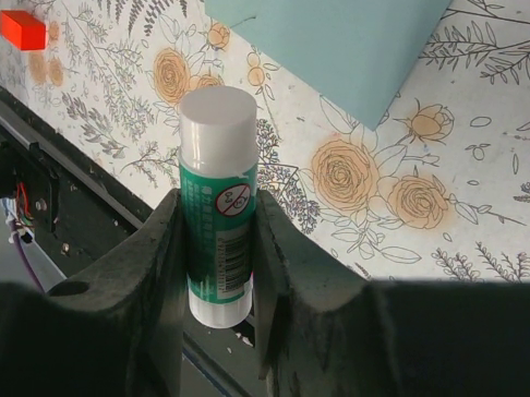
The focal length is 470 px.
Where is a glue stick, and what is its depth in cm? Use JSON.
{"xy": [219, 107], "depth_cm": 10.7}
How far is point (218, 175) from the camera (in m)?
0.11
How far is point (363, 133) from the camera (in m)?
0.24
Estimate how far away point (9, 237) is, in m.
0.64
